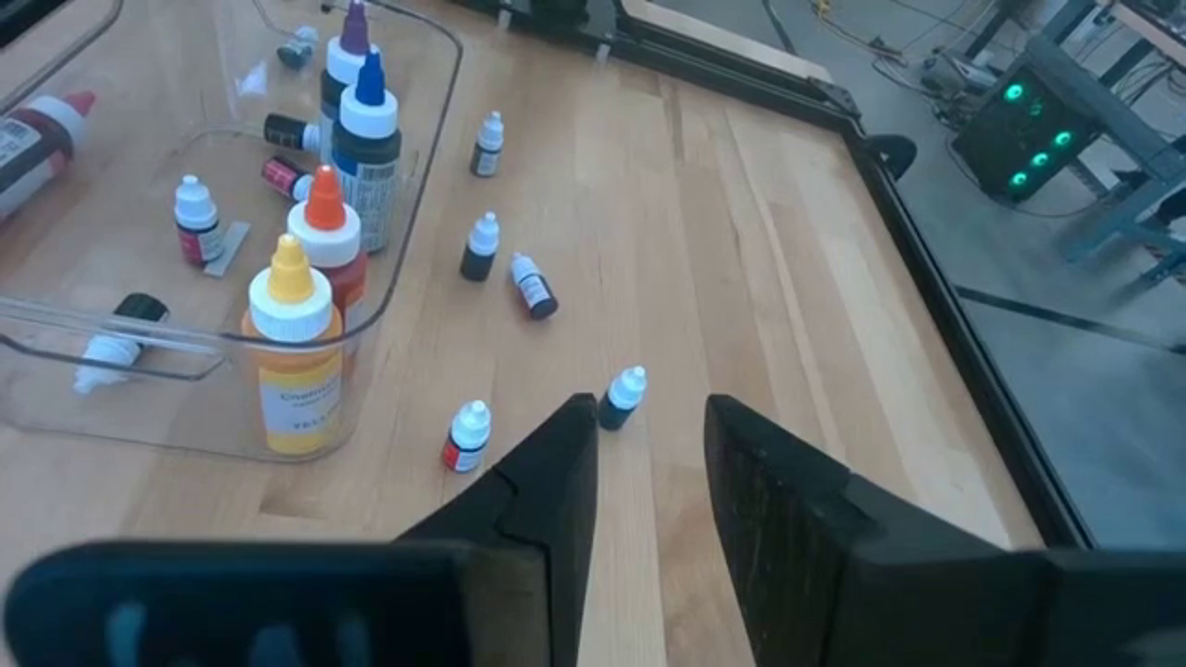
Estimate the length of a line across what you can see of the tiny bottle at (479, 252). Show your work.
True size ≈ 4.5 cm
Opposite edges: (472, 281), (490, 212)
Size in pixels = √((490 − 472)² + (281 − 212)²) = 71 px
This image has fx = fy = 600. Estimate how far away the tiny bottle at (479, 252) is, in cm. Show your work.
Depth = focal length × true size ÷ size in pixels = 600 × 4.5 ÷ 71 = 38.0 cm
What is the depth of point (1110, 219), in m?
2.838
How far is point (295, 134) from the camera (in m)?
0.380
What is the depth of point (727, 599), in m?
0.298
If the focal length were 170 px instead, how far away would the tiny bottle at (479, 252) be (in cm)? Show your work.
Depth = focal length × true size ÷ size in pixels = 170 × 4.5 ÷ 71 = 10.8 cm
